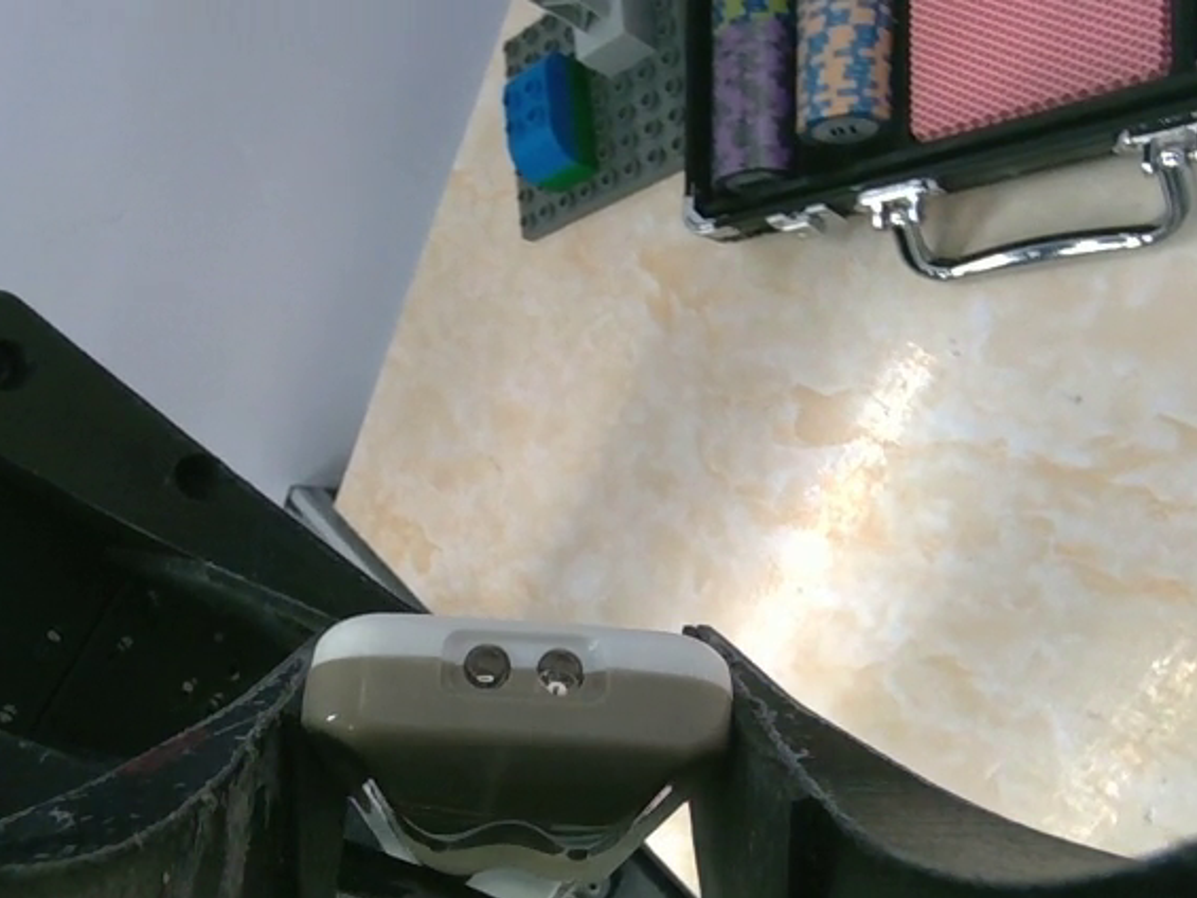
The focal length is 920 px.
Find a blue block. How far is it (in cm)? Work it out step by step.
Pixel: (545, 94)
Endpoints: (540, 59), (555, 181)
Span in pixels = √((555 − 540)² + (181 − 59)²) = 123 px
Real span ≈ 6.4 cm
Depth = focal length × real span ÷ span in pixels = 920 × 6.4 ÷ 123 = 47.9 cm
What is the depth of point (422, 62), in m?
0.61
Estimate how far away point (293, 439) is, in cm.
71.1
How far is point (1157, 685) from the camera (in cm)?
33.3
